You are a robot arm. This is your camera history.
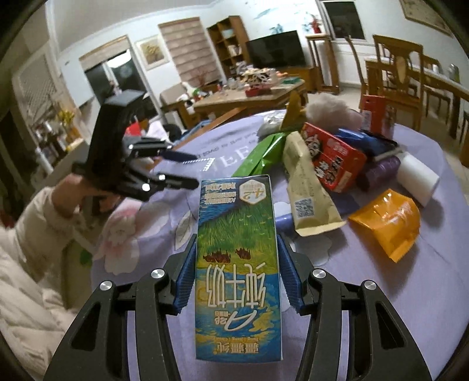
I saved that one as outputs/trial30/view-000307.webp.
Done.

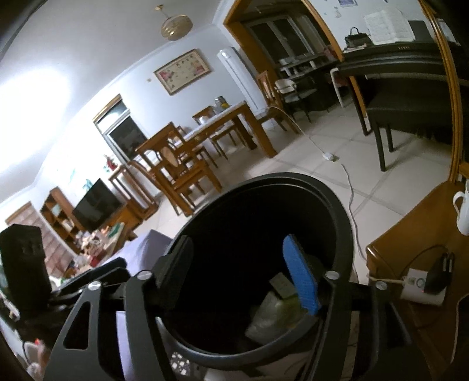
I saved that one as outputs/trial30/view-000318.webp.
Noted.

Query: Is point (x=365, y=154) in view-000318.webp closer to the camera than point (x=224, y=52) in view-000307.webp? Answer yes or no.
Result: Yes
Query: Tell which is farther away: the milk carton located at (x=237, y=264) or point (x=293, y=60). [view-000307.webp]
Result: Point (x=293, y=60)
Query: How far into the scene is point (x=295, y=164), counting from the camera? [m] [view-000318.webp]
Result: Approximately 1.88 meters
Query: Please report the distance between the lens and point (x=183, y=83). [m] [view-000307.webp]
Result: Approximately 3.08 meters
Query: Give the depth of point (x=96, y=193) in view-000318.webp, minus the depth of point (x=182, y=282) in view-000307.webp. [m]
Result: 2.89 meters
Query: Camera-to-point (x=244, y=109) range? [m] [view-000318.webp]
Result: Approximately 2.04 meters
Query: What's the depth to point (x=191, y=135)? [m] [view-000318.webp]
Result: Approximately 2.01 meters
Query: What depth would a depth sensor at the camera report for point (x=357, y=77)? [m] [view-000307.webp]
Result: Approximately 2.26 meters
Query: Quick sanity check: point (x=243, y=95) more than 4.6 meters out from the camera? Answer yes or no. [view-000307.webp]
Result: No
